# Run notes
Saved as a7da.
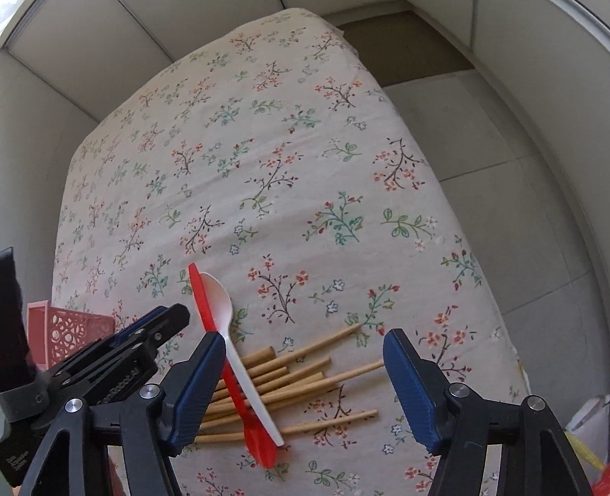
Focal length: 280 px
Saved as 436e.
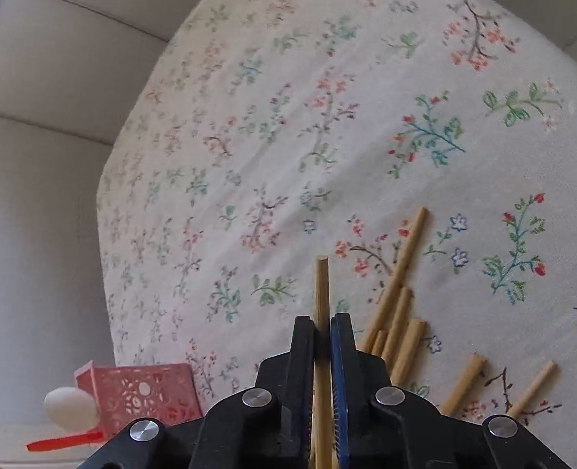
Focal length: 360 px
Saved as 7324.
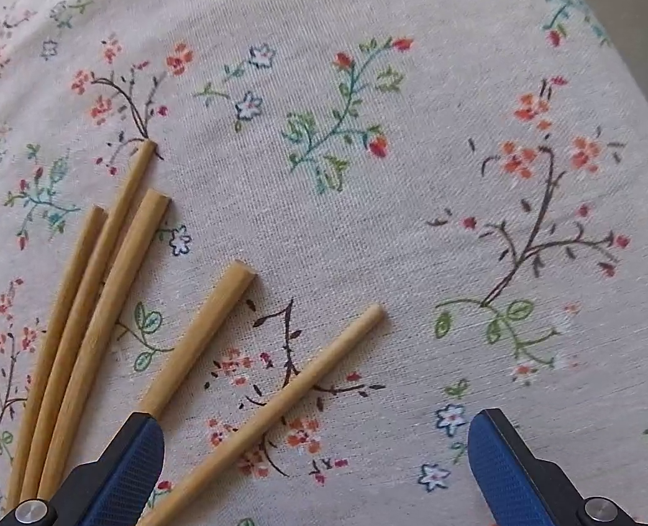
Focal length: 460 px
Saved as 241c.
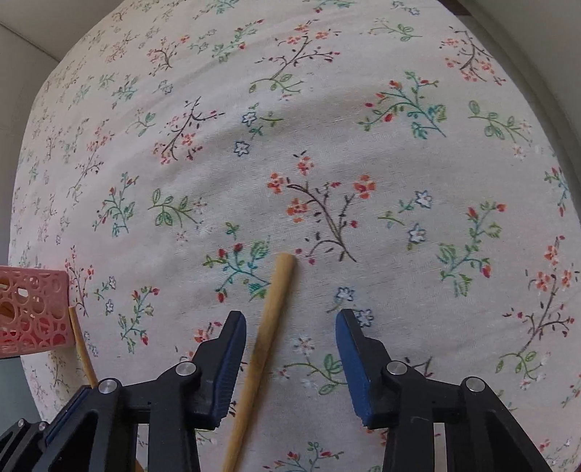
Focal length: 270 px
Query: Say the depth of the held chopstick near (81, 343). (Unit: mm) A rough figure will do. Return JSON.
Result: {"value_mm": 164}
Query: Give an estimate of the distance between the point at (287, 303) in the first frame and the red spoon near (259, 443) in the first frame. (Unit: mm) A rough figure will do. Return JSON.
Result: {"value_mm": 120}
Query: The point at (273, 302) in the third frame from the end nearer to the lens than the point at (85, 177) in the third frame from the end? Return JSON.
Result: {"value": true}
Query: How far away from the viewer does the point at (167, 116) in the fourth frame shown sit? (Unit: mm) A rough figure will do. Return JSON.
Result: {"value_mm": 166}
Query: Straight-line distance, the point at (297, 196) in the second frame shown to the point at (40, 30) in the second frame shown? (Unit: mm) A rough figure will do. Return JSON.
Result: {"value_mm": 887}
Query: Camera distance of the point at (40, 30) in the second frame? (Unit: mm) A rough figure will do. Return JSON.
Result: {"value_mm": 642}
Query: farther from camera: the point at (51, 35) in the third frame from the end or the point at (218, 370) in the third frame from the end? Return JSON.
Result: {"value": "point at (51, 35) in the third frame from the end"}
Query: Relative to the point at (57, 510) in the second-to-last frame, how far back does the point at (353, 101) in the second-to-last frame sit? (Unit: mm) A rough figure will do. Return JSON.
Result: {"value_mm": 72}
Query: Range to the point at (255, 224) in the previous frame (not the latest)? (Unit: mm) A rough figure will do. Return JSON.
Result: {"value_mm": 134}
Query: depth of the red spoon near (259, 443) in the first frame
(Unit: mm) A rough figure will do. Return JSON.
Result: {"value_mm": 192}
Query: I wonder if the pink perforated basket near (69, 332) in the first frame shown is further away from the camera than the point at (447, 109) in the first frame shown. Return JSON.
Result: {"value": false}
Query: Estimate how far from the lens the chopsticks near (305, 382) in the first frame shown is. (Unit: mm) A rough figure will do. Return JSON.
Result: {"value_mm": 203}
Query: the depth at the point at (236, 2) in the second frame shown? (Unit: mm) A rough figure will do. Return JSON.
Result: {"value_mm": 366}
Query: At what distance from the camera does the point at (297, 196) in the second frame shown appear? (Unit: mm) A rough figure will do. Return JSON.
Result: {"value_mm": 249}
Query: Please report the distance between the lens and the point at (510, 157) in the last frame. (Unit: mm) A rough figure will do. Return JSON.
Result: {"value_mm": 106}
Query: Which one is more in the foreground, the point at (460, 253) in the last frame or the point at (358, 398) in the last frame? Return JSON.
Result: {"value": "point at (358, 398) in the last frame"}
